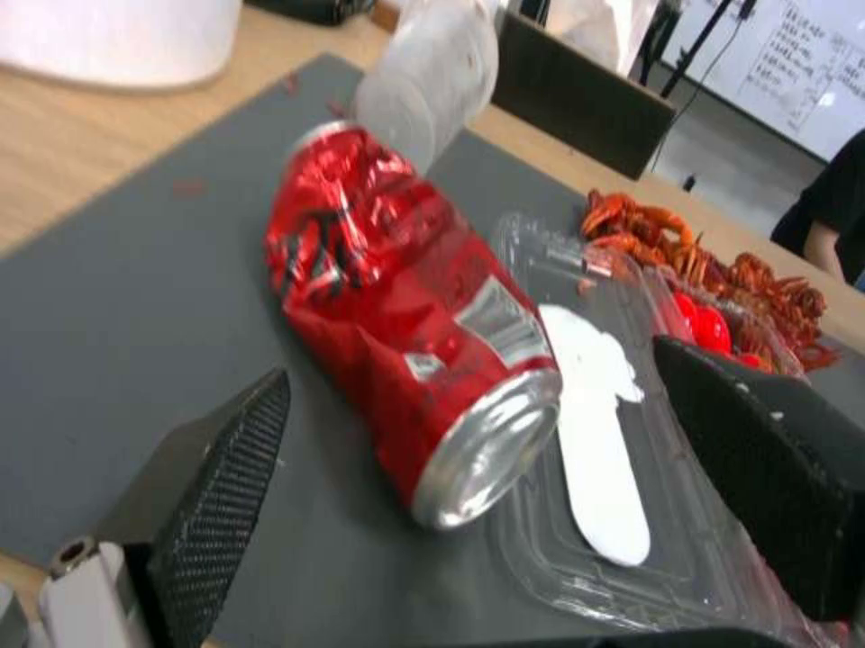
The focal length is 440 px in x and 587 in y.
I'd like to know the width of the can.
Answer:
Around 2.8 inches across.
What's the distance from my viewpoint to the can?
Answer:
About 6.0 inches.
